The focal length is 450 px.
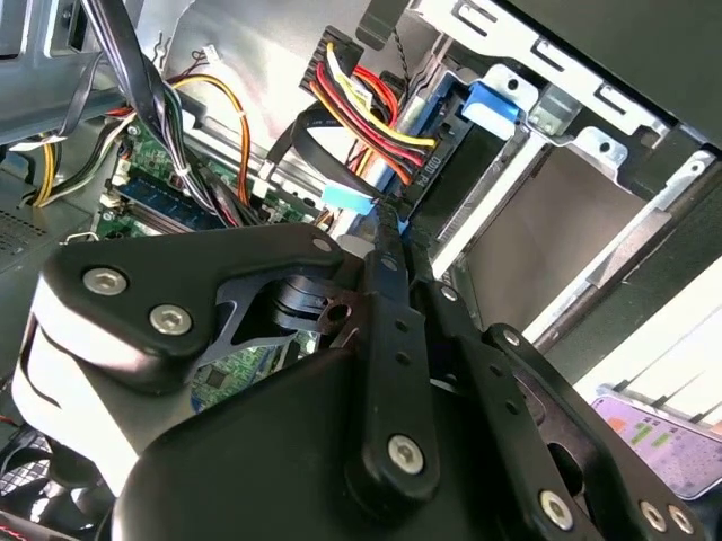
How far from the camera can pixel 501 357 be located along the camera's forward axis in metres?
0.10

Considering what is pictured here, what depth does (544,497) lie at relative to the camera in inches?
2.55

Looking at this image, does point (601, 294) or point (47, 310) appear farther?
point (601, 294)

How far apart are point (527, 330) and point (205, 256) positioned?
0.398 feet

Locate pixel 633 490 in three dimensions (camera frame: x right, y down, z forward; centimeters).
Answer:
(5.0, 4.0, 8.0)

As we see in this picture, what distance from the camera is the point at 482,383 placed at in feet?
0.28

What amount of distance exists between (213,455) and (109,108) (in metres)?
0.27

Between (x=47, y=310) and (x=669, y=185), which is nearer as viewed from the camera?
(x=47, y=310)

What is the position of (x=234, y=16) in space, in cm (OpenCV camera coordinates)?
(-7.7, -15.6, 27.4)

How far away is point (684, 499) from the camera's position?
426 mm

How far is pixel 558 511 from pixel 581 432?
3.5 cm

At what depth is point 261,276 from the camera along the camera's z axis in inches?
3.72

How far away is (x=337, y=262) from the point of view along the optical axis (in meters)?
0.11

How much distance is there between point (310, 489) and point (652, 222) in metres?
0.13

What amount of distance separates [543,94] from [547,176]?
136 millimetres

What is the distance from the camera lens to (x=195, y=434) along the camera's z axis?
61 mm

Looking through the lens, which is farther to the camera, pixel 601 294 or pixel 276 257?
pixel 601 294

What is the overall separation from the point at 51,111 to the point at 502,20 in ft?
0.70

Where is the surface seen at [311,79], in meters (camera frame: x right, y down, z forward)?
(-0.017, -0.069, 0.163)

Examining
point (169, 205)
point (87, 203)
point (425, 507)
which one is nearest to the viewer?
point (425, 507)

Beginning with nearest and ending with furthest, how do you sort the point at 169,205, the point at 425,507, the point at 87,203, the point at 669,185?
the point at 425,507 < the point at 669,185 < the point at 169,205 < the point at 87,203

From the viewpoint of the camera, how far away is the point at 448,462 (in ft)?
0.24

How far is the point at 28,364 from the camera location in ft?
0.25
